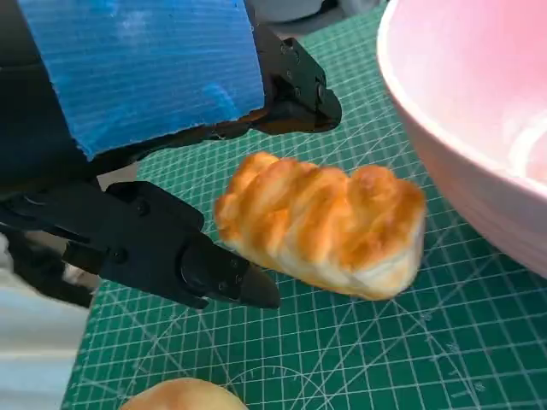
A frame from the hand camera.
Give the depth of the braided pastry at (322, 224) relative to the camera. -> That's 145 millimetres.
The spot at (297, 314) is further than the spot at (517, 358) by how much? -> Around 44 millimetres, I think.
What's the spatial distance between the spot at (297, 314) and the braided pastry at (322, 224)? -> Roughly 54 millimetres.
The spot at (493, 325) — depth? -> 134 millimetres.
Estimate the distance from the camera to the spot at (413, 120). -> 87 millimetres or so.
How far does the camera sit from the spot at (432, 247)? -> Roughly 164 millimetres from the viewpoint.
Now determine: the spot at (360, 266) or the spot at (370, 44), which is farther from the camera? -> The spot at (370, 44) is further.
